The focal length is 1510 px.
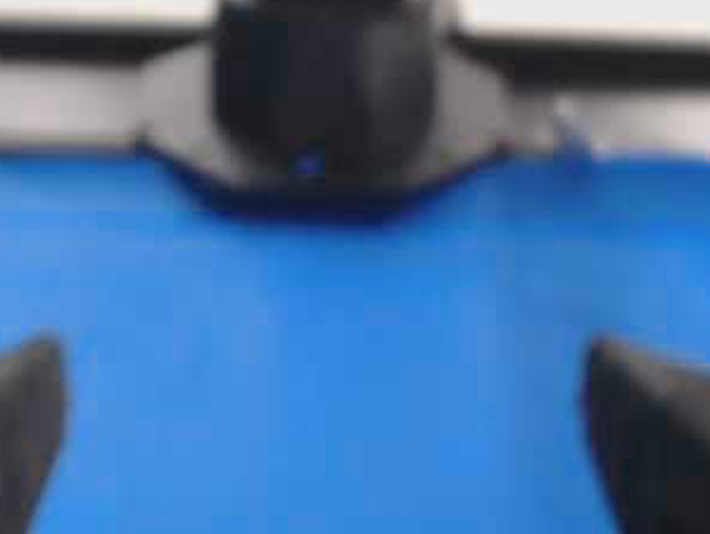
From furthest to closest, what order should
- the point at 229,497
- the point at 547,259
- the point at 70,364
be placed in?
the point at 547,259
the point at 70,364
the point at 229,497

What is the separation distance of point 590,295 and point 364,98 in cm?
15.1

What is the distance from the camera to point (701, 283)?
0.733m

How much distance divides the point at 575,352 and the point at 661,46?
0.327 meters

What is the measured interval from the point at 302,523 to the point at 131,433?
88mm

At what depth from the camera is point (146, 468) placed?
23.52 inches

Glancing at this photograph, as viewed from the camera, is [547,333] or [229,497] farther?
[547,333]

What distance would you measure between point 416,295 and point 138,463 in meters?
0.173

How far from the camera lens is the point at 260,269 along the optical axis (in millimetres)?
726

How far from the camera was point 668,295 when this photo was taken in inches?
28.38

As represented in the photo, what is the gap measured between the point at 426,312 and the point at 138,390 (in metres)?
0.142

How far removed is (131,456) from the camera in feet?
1.978

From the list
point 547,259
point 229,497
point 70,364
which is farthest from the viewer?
point 547,259

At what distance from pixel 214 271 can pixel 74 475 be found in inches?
6.29

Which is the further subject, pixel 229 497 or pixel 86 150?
pixel 86 150

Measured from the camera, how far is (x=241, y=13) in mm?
756

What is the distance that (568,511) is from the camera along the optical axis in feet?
1.932

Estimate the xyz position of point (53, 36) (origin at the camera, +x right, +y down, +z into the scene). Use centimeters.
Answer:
(-18.7, -14.3, 93.6)

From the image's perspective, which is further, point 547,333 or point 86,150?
point 86,150

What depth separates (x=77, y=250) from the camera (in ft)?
2.403

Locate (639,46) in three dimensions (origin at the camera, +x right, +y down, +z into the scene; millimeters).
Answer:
(175, -136, 941)

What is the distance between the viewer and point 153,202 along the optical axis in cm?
77.0

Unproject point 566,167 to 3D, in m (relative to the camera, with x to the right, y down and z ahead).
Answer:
(0.109, -0.052, 0.790)
